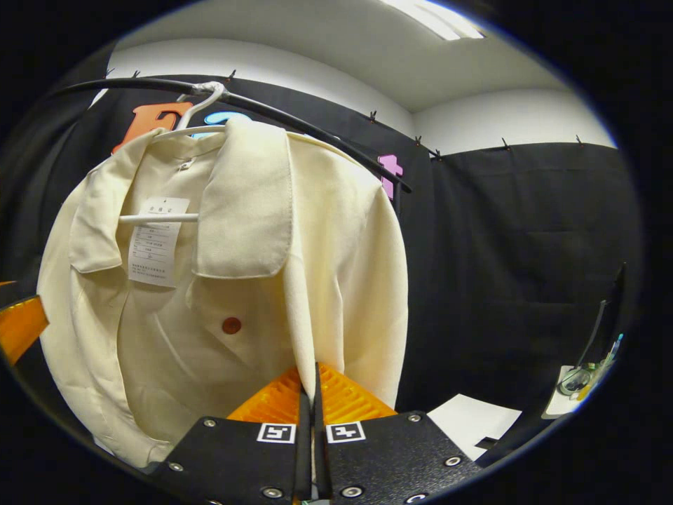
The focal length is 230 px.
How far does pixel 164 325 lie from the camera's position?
0.15 meters

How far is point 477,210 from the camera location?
1.15 metres

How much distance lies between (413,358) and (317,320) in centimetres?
136.0

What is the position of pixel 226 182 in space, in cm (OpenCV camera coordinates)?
(-7.1, -5.4, 12.7)

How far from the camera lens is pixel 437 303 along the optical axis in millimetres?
1233

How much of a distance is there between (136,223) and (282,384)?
0.20m

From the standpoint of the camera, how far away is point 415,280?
1.22 meters

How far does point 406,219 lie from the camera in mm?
1172

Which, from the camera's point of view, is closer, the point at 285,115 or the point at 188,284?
the point at 188,284

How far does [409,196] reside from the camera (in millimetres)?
1191

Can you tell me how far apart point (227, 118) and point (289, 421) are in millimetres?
1000

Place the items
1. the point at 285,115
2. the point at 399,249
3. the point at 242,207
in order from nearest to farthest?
the point at 242,207, the point at 399,249, the point at 285,115

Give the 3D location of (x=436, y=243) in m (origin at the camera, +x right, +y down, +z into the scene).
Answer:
(0.639, -0.065, 1.328)

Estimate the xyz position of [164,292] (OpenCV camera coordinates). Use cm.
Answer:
(-15.5, 4.2, 15.7)

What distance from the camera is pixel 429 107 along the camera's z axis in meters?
2.09

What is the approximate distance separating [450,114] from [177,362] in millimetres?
2958

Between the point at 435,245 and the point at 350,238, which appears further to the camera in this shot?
the point at 435,245

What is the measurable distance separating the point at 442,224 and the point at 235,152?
140.4cm

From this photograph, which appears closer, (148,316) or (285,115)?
(148,316)

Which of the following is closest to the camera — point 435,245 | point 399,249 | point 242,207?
point 242,207

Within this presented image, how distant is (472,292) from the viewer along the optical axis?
42.71 inches

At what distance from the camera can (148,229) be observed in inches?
5.88

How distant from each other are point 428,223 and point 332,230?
4.231ft
